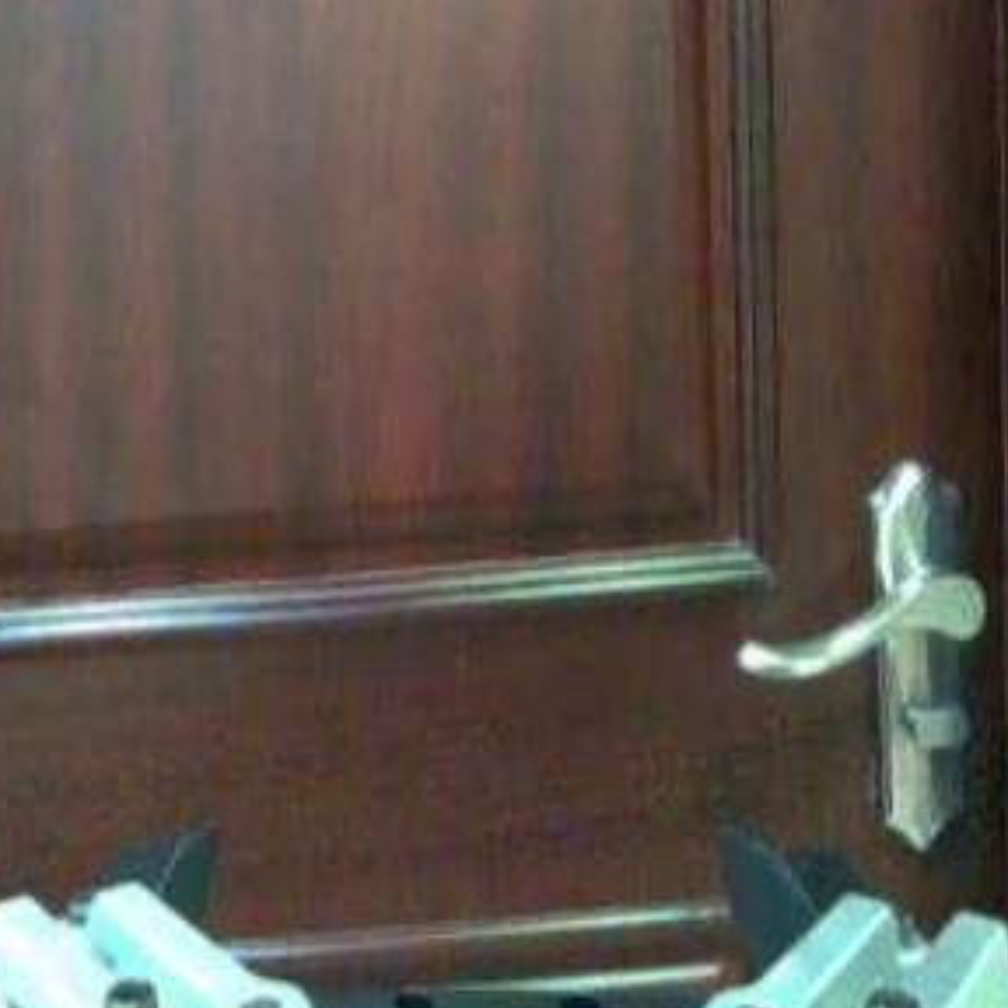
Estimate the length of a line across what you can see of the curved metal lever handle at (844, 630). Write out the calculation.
True span ≈ 11.5 cm
Opposite edges: (741, 656), (985, 595)
Span in pixels = √((985 - 741)² + (656 - 595)²) = 252 px
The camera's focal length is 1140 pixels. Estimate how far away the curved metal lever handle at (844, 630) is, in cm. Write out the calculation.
Distance from the camera = focal length × true span / span in pixels = 1140 × 11.5 / 252 = 52.0 cm
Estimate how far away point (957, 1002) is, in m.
0.14
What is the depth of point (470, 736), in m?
0.57
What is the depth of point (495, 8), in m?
0.56
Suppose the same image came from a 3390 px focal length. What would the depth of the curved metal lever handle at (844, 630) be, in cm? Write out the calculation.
Distance from the camera = focal length × true span / span in pixels = 3390 × 11.5 / 252 = 154.7 cm
